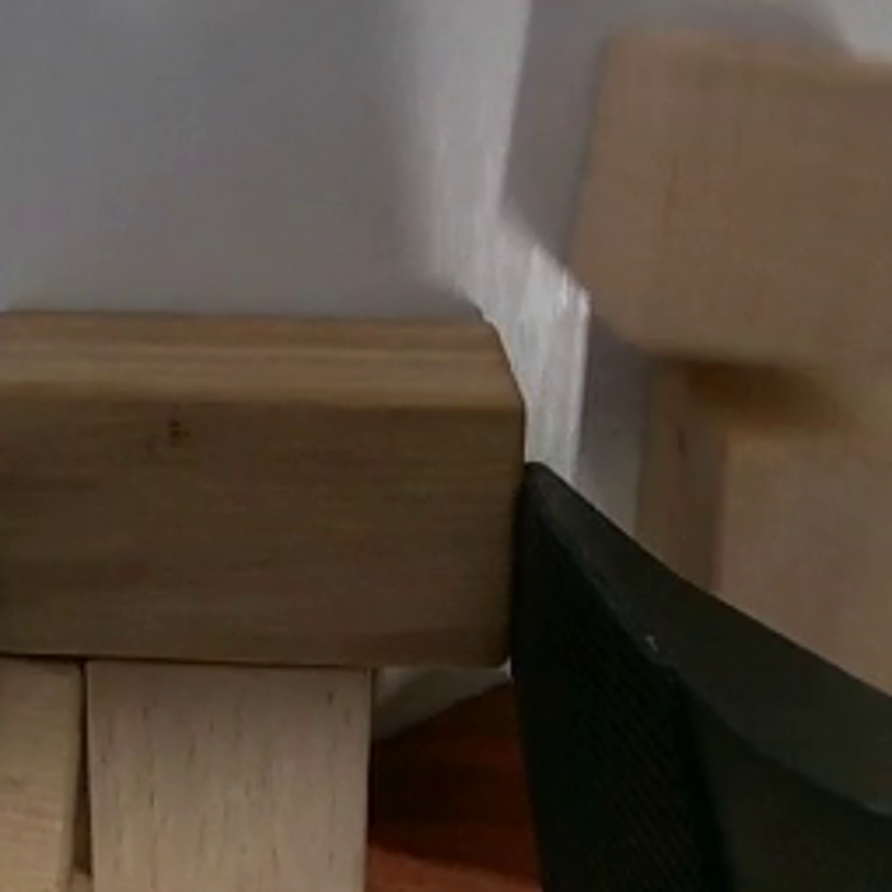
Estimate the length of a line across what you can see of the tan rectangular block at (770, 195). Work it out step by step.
Physical size ≈ 2.9 cm
Endpoints: (742, 357), (796, 46)
Apparent size = √((796 - 742)² + (357 - 46)²) = 316 px
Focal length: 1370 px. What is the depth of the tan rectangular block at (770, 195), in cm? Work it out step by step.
Depth = focal length · physical size / apparent size = 1370 · 2.9 / 316 = 12.6 cm
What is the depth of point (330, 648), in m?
0.140
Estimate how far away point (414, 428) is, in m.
0.133
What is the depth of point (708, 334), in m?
0.131
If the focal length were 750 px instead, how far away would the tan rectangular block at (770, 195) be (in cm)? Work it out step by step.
Depth = focal length · physical size / apparent size = 750 · 2.9 / 316 = 6.9 cm
